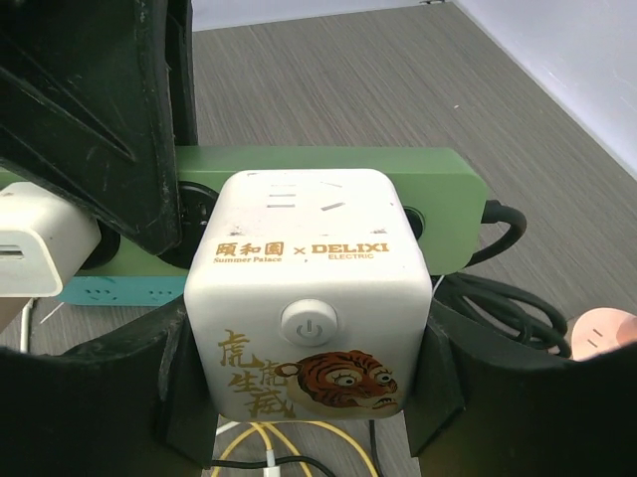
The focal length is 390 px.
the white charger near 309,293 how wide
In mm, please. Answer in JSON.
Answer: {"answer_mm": 54}
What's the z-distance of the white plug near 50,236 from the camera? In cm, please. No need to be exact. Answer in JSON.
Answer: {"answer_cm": 11}
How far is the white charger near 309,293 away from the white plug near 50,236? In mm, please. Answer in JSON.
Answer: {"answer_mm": 82}
